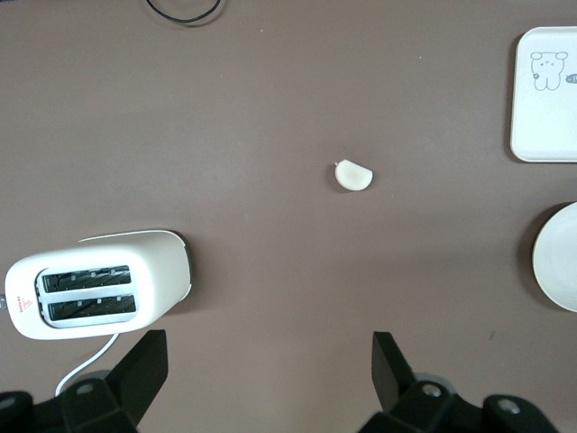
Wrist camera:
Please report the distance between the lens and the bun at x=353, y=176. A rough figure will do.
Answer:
597 millimeters
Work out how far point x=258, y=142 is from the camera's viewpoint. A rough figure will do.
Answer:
618 millimeters
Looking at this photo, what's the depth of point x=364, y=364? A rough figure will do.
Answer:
646 millimeters
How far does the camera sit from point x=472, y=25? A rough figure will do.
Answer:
588 millimeters
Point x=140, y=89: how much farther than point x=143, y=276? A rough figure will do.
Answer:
139 millimeters
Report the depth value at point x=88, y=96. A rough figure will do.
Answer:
620 millimeters
